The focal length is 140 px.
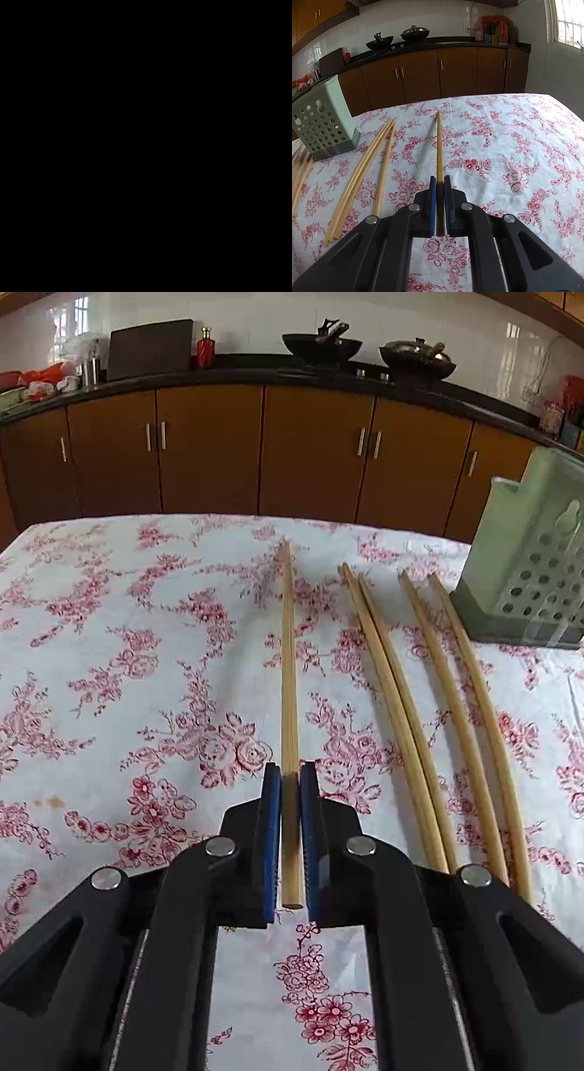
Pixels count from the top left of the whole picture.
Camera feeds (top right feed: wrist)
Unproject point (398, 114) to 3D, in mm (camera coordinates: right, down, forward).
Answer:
(-92, -73, 310)

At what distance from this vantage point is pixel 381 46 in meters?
1.04

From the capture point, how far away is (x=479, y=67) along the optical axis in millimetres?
1209

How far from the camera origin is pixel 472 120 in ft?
0.88

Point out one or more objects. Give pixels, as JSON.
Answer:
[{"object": "window", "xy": [580, 24]}]

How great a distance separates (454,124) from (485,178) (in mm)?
131

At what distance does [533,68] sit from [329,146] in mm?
1890

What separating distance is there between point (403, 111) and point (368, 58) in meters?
1.13

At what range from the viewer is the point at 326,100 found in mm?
154

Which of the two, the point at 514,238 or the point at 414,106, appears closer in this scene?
the point at 514,238

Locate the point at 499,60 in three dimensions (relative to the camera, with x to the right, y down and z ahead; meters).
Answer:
(0.647, -0.917, 1.163)

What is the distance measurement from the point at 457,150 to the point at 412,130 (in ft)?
0.33

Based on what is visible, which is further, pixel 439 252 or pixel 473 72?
pixel 473 72

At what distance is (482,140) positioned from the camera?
0.733 feet

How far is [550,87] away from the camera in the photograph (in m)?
1.02

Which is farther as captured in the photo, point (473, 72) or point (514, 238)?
point (473, 72)

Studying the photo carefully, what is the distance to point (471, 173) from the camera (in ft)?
0.58

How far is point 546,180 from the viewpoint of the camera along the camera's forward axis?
148 mm
